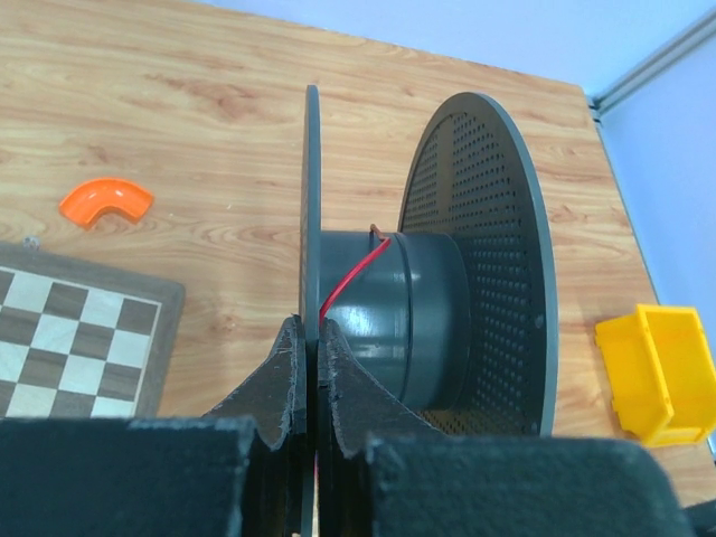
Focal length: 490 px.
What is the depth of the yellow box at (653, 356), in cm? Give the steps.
True span ≈ 19.4 cm
Endpoints: (636, 308), (684, 443)
Span in pixels = √((684 - 636)² + (443 - 308)²) = 143 px
Distance = focal length × true span / span in pixels = 490 × 19.4 / 143 = 66.5 cm
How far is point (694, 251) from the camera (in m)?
0.787
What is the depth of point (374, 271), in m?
0.176
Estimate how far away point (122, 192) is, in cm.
48.2
